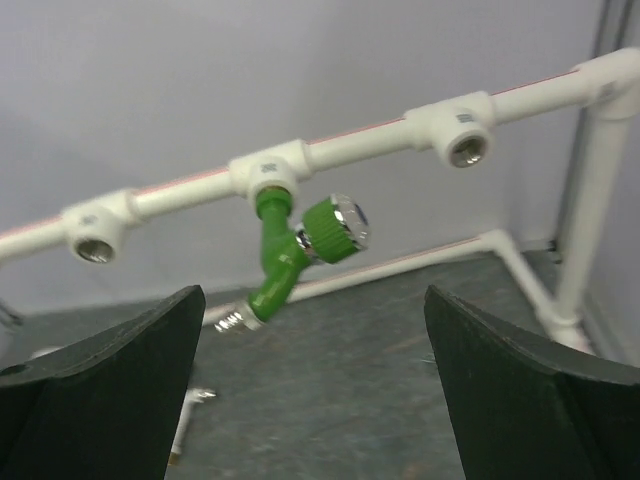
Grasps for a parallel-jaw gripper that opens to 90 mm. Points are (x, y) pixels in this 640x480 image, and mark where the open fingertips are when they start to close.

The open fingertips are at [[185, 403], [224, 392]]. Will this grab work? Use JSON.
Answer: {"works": true}

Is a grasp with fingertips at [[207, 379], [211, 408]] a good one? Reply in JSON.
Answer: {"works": true}

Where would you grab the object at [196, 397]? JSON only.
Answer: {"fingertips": [[202, 385], [205, 406]]}

